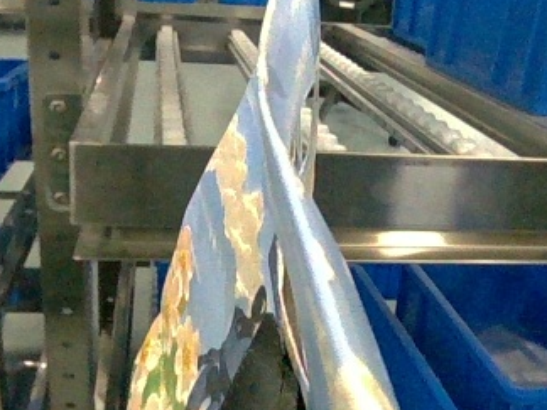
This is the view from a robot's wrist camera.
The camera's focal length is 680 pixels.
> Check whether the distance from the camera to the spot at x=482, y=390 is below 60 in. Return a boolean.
true
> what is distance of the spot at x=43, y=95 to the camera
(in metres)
The distance between the lens and the spot at x=43, y=95 is 0.644 m.
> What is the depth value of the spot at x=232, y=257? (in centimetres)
Relative to the camera, the spot at x=232, y=257 sits at a depth of 12.7 cm.
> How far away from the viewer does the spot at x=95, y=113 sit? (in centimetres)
The estimated depth of the spot at x=95, y=113 from the camera is 65.8 cm.
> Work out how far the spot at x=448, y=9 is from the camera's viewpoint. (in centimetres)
From the viewpoint of this photo, the spot at x=448, y=9 is 102.2 cm away.
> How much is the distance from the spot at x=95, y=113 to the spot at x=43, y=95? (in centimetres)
The segment joining the spot at x=95, y=113 and the spot at x=43, y=95 has a length of 5.3 cm.
